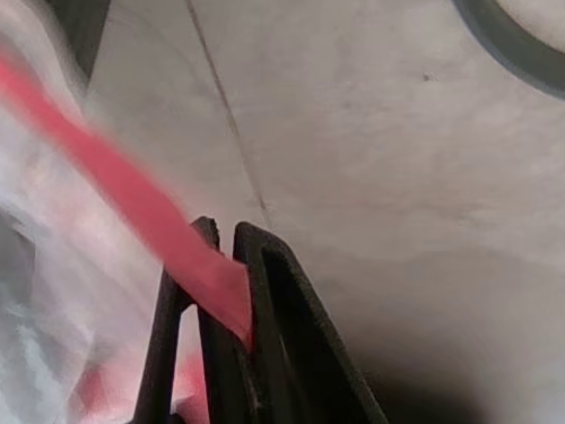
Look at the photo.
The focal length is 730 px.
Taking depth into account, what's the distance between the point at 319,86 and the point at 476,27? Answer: 83 mm
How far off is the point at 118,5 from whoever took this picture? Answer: 377 mm
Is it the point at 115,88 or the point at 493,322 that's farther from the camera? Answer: the point at 493,322
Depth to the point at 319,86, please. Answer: 406 mm
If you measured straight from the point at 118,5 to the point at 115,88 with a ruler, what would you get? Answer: 50 mm
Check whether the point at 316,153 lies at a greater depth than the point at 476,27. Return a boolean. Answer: true
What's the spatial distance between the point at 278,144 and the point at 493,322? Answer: 227 mm
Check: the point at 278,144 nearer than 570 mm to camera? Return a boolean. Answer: true
